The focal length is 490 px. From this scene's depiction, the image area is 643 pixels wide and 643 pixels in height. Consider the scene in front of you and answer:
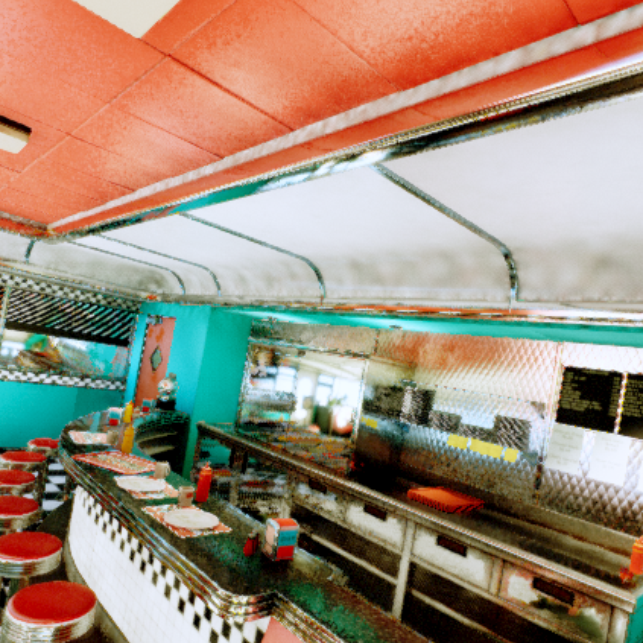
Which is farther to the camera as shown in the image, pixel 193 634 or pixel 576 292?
pixel 576 292

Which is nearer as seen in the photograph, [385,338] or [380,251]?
[380,251]

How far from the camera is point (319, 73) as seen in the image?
1.98 metres

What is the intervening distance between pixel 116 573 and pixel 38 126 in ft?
9.18

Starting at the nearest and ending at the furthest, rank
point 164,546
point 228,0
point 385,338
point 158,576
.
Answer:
point 228,0
point 164,546
point 158,576
point 385,338

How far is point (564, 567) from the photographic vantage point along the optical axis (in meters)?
2.84

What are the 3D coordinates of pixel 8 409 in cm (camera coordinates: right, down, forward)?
(-474, 137, 739)

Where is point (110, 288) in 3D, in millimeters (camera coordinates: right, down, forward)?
(-3074, -457, 7233)

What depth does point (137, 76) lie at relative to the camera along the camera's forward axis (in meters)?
2.23

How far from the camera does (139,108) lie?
2534 millimetres

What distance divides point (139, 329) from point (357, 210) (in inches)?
254

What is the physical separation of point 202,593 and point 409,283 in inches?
112

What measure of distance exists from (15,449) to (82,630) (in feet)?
21.1

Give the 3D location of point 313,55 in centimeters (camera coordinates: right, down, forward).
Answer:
(-2, -97, 188)

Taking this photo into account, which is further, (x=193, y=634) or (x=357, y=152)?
(x=193, y=634)

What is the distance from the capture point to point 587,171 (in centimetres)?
208

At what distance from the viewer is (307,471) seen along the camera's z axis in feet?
15.0

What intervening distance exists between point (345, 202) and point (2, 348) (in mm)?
6671

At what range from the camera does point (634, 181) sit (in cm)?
209

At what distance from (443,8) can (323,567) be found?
7.50 feet

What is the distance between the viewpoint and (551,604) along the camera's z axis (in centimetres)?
283

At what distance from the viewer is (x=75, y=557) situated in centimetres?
368

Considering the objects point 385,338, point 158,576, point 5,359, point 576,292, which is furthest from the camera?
point 5,359
